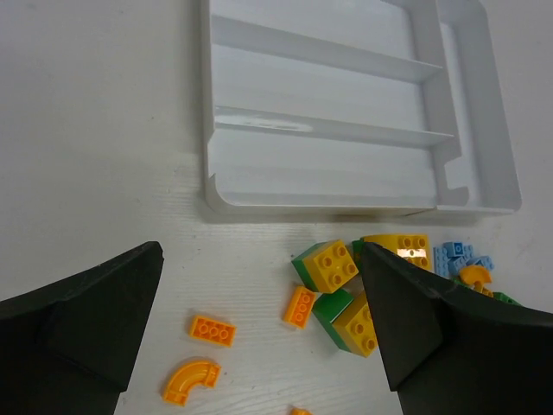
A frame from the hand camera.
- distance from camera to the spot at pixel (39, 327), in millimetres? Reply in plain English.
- The camera sees the spot at pixel (39, 327) at a depth of 73 millimetres.
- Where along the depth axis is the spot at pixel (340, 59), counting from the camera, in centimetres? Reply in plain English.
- The depth of the spot at pixel (340, 59) is 33.8 centimetres.
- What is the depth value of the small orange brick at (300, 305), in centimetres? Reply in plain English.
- In this image, the depth of the small orange brick at (300, 305) is roughly 27.8 centimetres.
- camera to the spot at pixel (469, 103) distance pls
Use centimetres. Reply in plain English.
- Measured from the camera, the spot at pixel (469, 103) is 42.5 centimetres away.
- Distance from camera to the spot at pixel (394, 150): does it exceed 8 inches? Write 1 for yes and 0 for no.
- 1
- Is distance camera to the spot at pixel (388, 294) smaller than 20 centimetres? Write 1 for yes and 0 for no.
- 1
